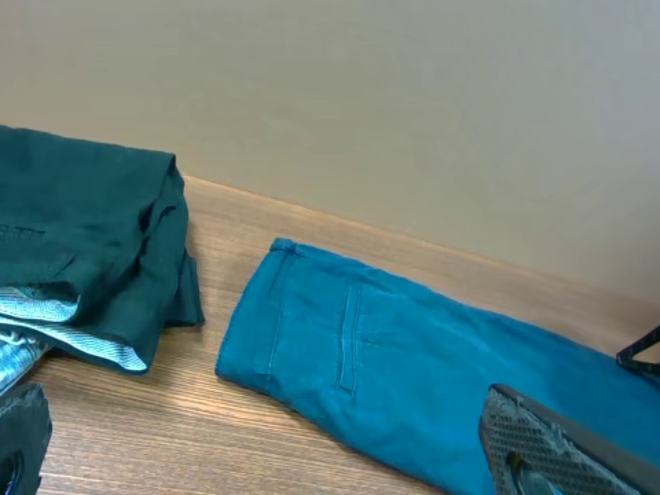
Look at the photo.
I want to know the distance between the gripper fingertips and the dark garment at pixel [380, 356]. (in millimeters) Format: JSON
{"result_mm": 309}
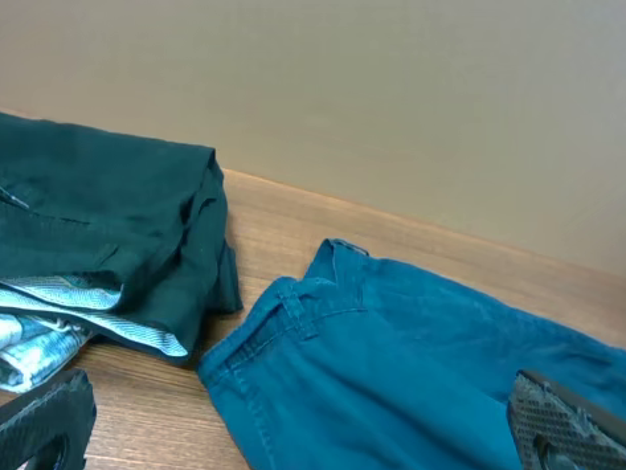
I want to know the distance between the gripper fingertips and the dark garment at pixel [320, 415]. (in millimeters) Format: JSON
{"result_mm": 221}
